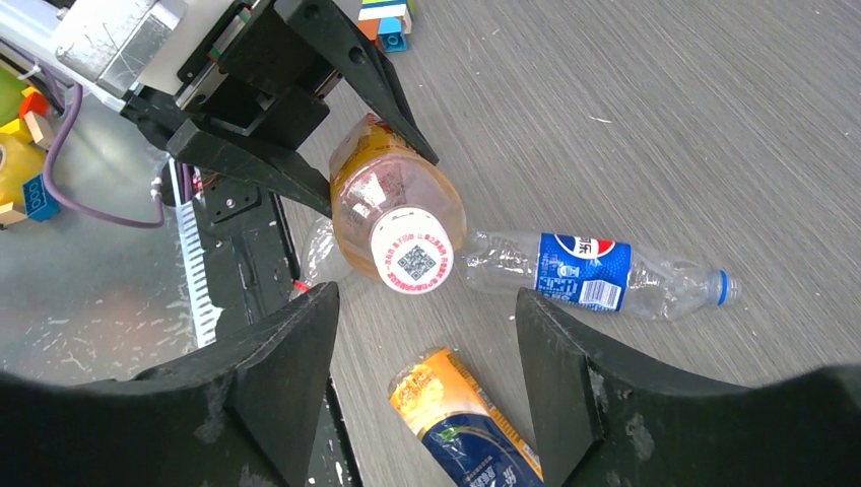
**What is the projected distance from the fingertips to the white cap at (410, 244) along the approach direction? Round it.**
2 centimeters

